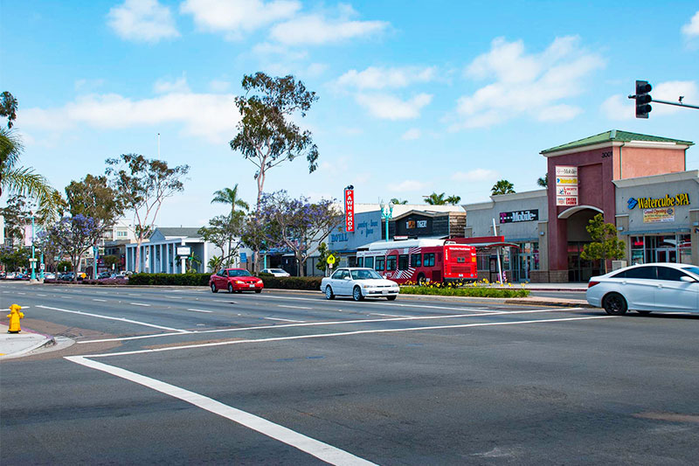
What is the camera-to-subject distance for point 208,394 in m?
8.71

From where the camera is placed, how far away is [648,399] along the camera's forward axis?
7953 millimetres

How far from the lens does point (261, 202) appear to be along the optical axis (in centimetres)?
5238

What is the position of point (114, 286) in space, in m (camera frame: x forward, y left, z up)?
(66.19, 22.88, -5.18)

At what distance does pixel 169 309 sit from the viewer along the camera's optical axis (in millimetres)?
26156

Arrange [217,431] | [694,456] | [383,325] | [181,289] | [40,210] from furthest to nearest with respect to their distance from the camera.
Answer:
1. [181,289]
2. [40,210]
3. [383,325]
4. [217,431]
5. [694,456]

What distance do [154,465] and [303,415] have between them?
210 cm

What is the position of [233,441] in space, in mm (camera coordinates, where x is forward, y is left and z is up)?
(6371, 1083, -1945)

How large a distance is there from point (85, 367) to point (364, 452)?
7261mm

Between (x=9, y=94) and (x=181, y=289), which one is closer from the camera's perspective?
(x=9, y=94)

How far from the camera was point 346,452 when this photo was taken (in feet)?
19.6

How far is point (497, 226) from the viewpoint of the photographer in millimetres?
52875

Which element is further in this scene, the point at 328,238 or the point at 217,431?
the point at 328,238

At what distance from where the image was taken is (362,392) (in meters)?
8.76

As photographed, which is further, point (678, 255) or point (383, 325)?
point (678, 255)

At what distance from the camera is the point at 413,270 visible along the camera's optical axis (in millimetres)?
39812

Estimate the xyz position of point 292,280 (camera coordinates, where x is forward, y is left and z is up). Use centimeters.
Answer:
(4459, 375, -309)

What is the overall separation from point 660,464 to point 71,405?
647 centimetres

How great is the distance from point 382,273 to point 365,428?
116 ft

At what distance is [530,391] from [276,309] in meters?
17.6

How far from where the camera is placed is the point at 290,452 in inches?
235

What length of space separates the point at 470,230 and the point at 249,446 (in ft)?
163

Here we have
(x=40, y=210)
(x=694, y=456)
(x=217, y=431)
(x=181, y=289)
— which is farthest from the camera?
(x=181, y=289)
